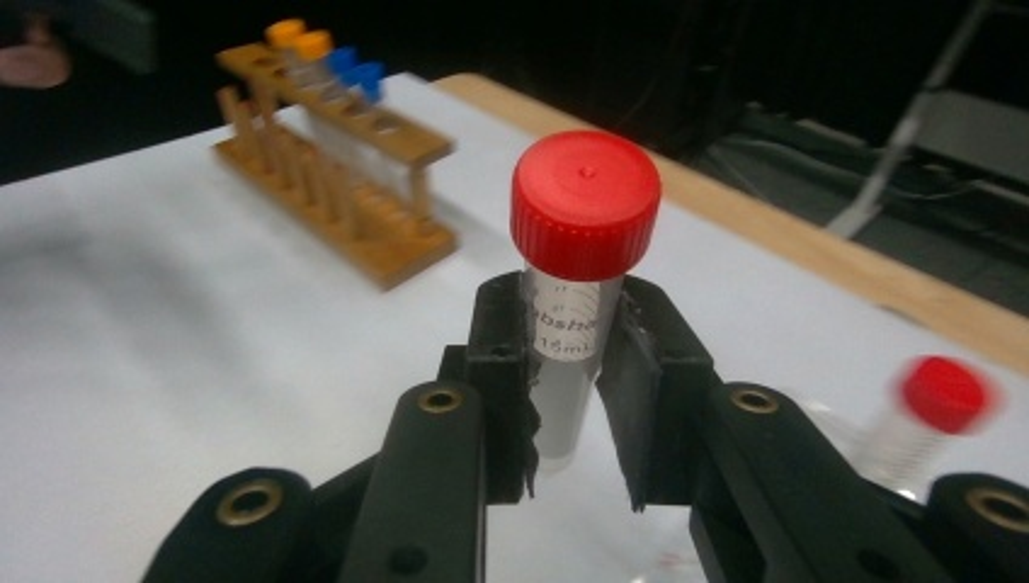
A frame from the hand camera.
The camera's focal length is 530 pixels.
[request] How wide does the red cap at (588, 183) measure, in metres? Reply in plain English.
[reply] The red cap at (588, 183) is roughly 0.017 metres across.
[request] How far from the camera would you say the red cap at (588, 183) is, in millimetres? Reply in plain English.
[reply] The red cap at (588, 183) appears at a camera distance of 64 millimetres.
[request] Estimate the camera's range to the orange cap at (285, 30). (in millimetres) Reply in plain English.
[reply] Seen from the camera, the orange cap at (285, 30) lies at a depth of 349 millimetres.
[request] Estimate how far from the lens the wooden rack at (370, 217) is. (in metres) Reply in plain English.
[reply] The estimated depth of the wooden rack at (370, 217) from the camera is 0.381 metres.
